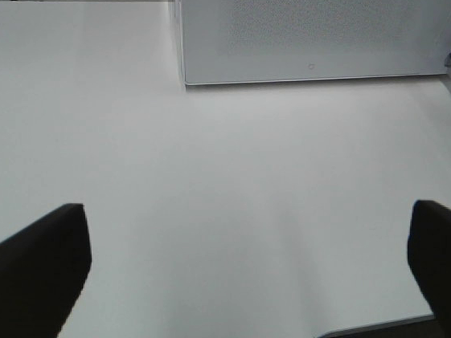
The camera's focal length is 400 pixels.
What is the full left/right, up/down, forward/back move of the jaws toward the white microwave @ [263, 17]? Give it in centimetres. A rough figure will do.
2 cm to the right, then 3 cm up, then 36 cm forward.
